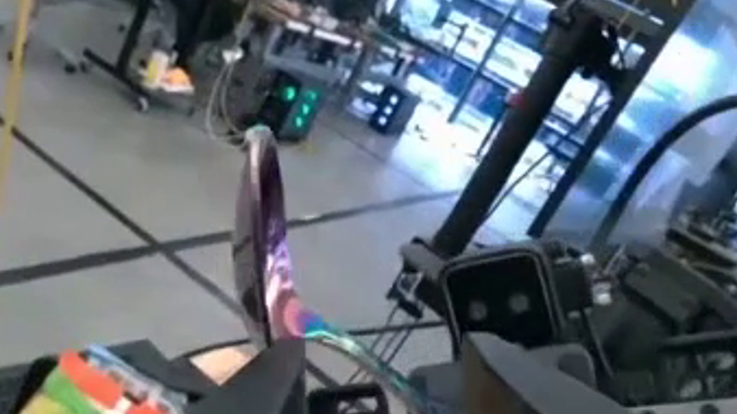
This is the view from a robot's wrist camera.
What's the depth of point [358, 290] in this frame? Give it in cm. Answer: 334.0cm
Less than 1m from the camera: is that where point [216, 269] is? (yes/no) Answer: No
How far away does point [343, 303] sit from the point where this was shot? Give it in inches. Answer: 123.6in
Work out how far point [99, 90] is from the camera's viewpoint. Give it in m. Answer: 4.105m
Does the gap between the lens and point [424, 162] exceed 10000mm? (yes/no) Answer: No
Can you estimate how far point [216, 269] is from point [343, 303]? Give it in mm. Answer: 608mm
